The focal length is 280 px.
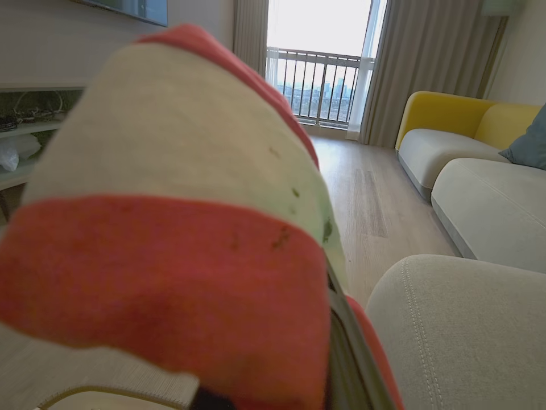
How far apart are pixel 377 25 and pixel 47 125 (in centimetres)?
320.3

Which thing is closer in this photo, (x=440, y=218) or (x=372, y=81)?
(x=440, y=218)

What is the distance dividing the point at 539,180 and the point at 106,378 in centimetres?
143.8

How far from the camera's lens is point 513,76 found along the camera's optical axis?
2.33 meters

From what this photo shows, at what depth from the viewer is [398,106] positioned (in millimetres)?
3081

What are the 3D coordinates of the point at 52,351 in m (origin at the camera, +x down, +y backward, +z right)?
(0.326, -0.643, -0.493)

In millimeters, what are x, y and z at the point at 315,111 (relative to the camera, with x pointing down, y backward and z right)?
(-1133, -3415, 520)

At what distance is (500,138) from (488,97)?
1298 millimetres

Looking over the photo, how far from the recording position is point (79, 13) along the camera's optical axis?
4.865 feet

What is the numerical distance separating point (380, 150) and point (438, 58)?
1.17 metres

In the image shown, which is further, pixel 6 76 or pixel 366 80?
pixel 366 80

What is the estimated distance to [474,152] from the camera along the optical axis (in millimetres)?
1434

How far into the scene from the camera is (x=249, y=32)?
3143 millimetres

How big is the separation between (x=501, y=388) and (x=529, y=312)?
144mm

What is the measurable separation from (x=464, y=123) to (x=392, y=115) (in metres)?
1.00

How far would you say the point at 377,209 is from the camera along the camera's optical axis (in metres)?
1.48

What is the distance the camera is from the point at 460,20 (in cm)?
269.1

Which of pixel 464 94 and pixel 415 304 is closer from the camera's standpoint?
pixel 415 304

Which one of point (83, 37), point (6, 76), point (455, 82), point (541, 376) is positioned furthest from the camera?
point (455, 82)

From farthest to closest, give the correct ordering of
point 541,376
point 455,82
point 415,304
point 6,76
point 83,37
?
point 455,82, point 83,37, point 6,76, point 415,304, point 541,376

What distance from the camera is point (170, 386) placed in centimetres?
58.7

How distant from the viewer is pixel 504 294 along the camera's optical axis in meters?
0.37

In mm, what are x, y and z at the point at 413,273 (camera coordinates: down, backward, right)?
(112, -447, 229)
